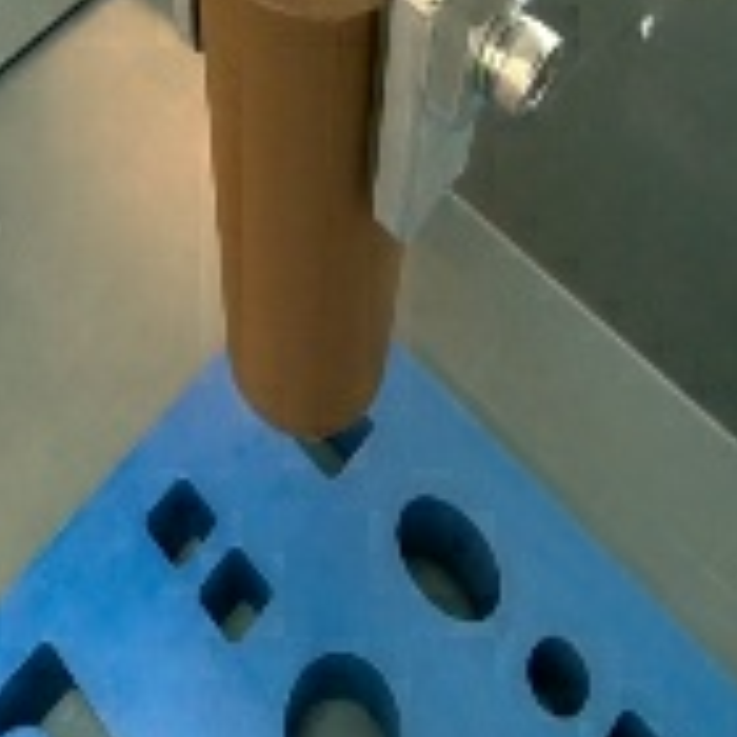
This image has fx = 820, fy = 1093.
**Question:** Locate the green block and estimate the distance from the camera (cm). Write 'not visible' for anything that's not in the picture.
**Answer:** not visible

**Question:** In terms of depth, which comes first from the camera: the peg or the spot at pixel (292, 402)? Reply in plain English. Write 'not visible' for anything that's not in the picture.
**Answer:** I'd say the peg.

